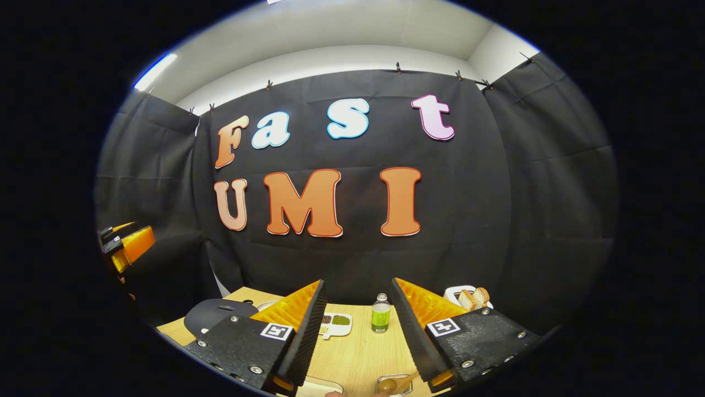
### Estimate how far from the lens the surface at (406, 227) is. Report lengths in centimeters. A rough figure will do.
69

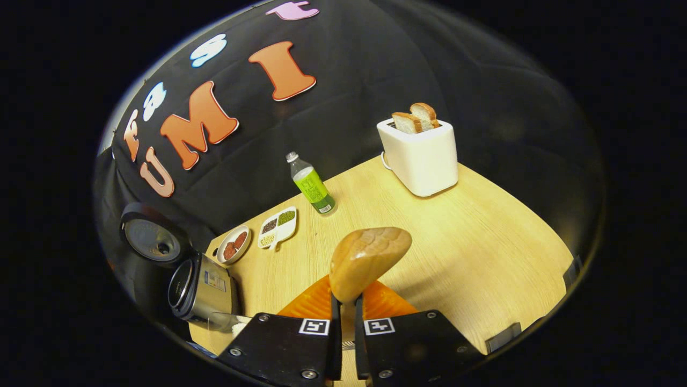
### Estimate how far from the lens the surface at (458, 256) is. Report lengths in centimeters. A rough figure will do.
22

